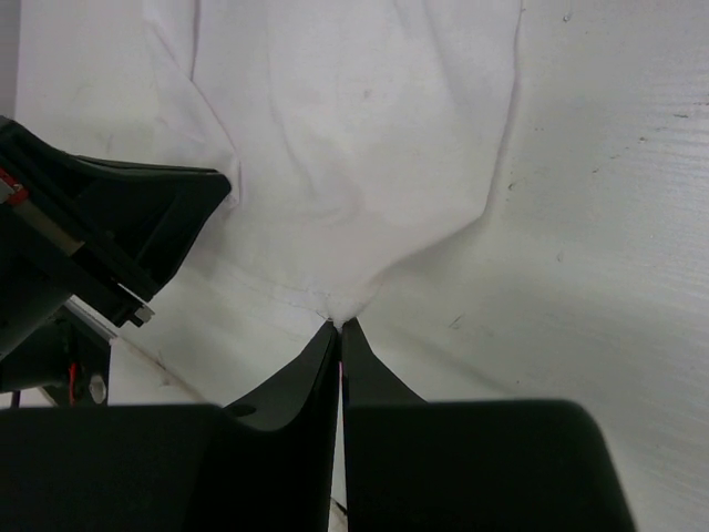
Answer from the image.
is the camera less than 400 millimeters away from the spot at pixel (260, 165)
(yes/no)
Yes.
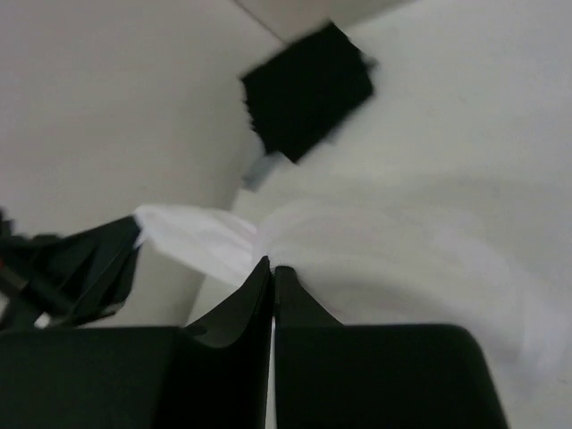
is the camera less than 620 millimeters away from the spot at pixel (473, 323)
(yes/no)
Yes.
